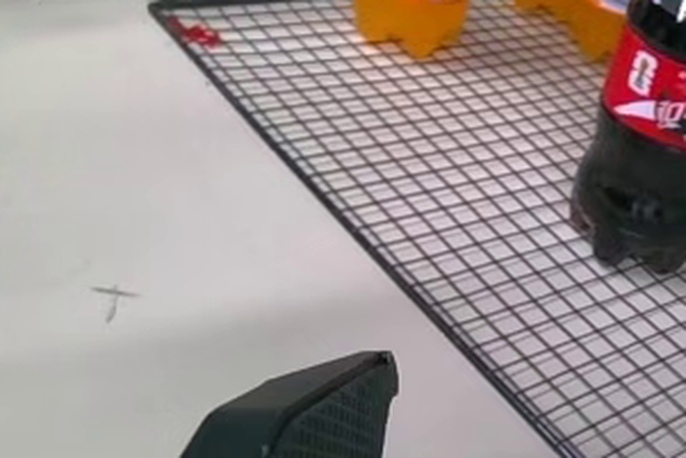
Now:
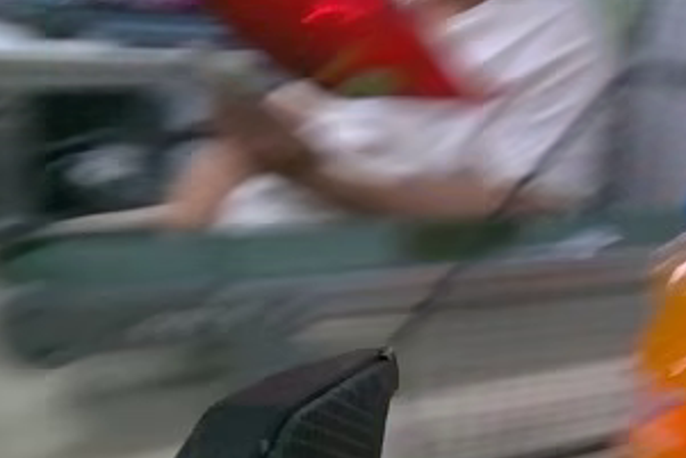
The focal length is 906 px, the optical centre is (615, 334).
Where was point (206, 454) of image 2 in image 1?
on the gripper
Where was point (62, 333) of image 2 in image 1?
out of view
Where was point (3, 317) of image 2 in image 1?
out of view
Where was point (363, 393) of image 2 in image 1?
on the gripper
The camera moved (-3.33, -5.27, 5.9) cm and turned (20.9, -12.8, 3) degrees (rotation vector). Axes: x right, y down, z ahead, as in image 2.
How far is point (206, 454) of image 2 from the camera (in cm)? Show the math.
Same point in image 1: it moves with the camera, so can't triangulate
Depth ≈ 7.2 cm
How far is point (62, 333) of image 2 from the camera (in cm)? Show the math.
Same point in image 1: out of view, so can't triangulate
Depth ≈ 40.3 cm
